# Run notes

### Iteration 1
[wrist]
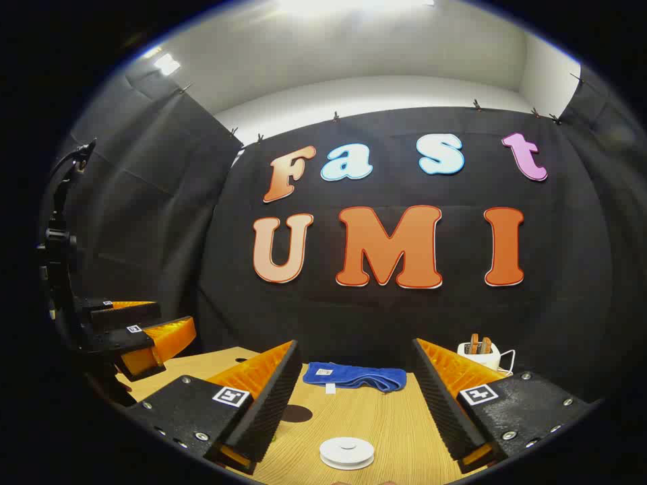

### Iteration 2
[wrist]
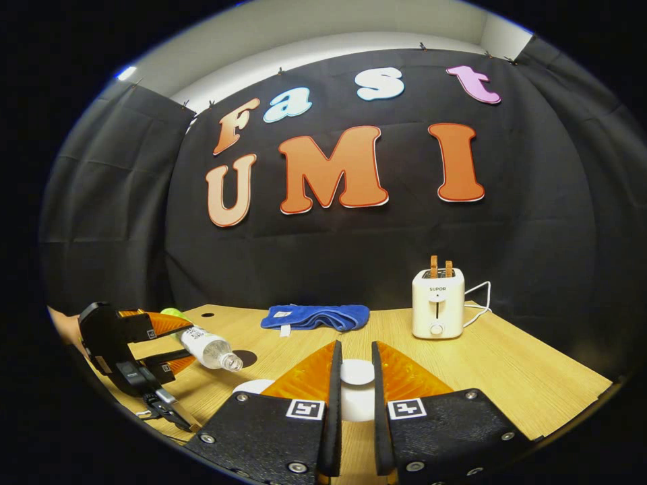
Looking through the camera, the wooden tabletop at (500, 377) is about 183 millimetres away.
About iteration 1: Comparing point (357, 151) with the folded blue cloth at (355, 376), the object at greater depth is point (357, 151).
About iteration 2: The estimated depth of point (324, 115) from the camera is 678 millimetres.
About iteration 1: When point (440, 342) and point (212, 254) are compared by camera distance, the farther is point (212, 254).
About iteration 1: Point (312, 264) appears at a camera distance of 806 millimetres.
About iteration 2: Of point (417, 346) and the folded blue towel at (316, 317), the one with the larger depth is the folded blue towel at (316, 317).
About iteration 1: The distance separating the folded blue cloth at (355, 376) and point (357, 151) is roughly 1035 millimetres.
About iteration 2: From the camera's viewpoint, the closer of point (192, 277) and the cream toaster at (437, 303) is the cream toaster at (437, 303).
